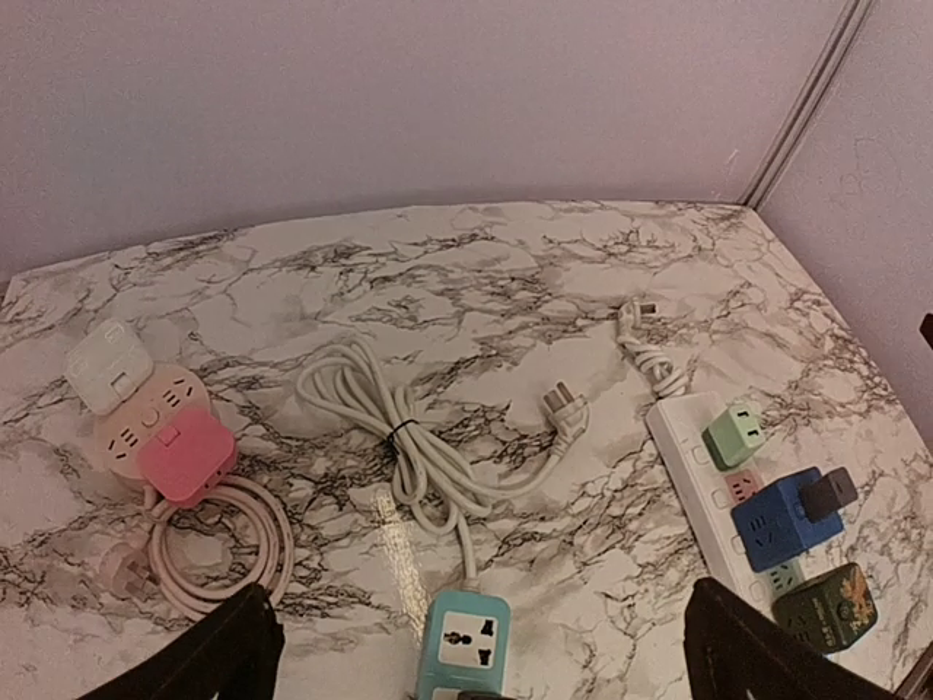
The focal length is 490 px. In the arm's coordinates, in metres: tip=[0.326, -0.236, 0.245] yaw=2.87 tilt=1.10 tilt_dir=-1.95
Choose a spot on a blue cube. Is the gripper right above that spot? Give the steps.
Blue cube: pixel (776, 528)
Going straight down, the gripper lands at: (409, 660)
Gap right in the image ~ 0.258 m
Gap up in the image ~ 0.071 m
Image right, in the arm's axes = (cos(yaw), sin(yaw)) = (cos(2.87), sin(2.87)) = (-0.963, 0.268)
Image up, in the arm's axes = (-sin(yaw), cos(yaw)) = (-0.268, -0.963)
Move = gap right * image right + gap up * image up = 0.258 * (-0.963, 0.268) + 0.071 * (-0.268, -0.963) = (-0.267, 0.001) m
New position = tip + move = (0.326, -0.236) + (-0.267, 0.001) = (0.059, -0.235) m
Distance to move = sqrt((-0.267)**2 + 0.001**2) = 0.267 m
Lined up (within 0.02 m)? 0.267 >= 0.02, so no
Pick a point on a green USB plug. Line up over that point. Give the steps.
Green USB plug: pixel (734, 436)
Going straight down, the gripper lands at: (409, 660)
Gap right in the image ~ 0.244 m
Gap up in the image ~ 0.152 m
Image right, in the arm's axes = (cos(yaw), sin(yaw)) = (cos(2.87), sin(2.87)) = (-0.963, 0.268)
Image up, in the arm's axes = (-sin(yaw), cos(yaw)) = (-0.268, -0.963)
Move = gap right * image right + gap up * image up = 0.244 * (-0.963, 0.268) + 0.152 * (-0.268, -0.963) = (-0.276, -0.081) m
New position = tip + move = (0.326, -0.236) + (-0.276, -0.081) = (0.050, -0.317) m
Distance to move = sqrt((-0.276)**2 + (-0.081)**2) = 0.288 m
Lined up before the move (within 0.02 m)? 0.288 >= 0.02, so no
